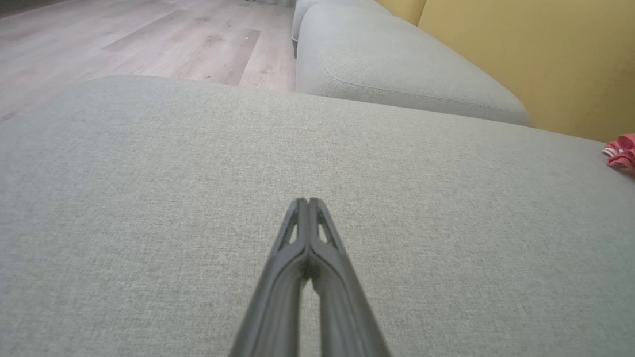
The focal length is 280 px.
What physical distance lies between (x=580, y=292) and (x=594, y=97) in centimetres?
64.8

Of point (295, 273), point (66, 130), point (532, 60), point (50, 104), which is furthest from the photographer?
point (532, 60)

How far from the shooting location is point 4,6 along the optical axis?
1.681 meters

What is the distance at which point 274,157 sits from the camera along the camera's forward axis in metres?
0.267

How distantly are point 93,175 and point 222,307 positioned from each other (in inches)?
6.27

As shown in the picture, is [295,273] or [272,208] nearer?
[295,273]

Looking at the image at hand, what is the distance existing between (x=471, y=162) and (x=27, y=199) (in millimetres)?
409

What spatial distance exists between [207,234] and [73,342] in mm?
90

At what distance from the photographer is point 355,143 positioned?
1.023 ft

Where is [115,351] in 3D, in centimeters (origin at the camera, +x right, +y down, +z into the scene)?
(-10.3, 8.8, 13.3)

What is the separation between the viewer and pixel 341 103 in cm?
42.0

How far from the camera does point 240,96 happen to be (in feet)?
1.245

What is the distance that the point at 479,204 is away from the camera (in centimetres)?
26.4

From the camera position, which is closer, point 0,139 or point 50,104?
point 0,139

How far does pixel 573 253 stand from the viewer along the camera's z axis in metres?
0.238

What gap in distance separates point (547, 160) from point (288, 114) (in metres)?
0.342

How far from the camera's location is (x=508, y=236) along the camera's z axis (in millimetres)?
239

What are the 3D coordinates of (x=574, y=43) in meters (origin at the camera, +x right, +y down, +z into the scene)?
(0.614, -0.323, 0.663)

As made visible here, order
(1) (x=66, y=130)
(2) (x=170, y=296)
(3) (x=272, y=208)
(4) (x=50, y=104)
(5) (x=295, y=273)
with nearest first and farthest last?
(5) (x=295, y=273) → (2) (x=170, y=296) → (3) (x=272, y=208) → (1) (x=66, y=130) → (4) (x=50, y=104)

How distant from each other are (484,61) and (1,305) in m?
1.212

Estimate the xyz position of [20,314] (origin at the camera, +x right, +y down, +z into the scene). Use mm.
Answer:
(-160, 73, 136)

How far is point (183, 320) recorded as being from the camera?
149 millimetres
